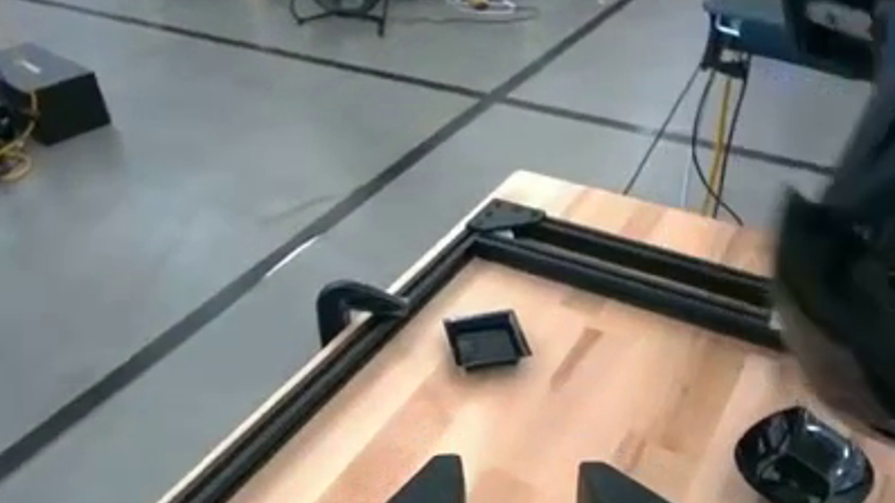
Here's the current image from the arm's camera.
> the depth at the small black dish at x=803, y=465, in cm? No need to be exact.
49 cm
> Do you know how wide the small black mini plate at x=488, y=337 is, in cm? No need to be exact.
6 cm
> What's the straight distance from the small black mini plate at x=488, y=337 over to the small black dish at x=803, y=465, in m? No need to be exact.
0.26 m
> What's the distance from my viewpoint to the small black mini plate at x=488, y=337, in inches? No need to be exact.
24 in
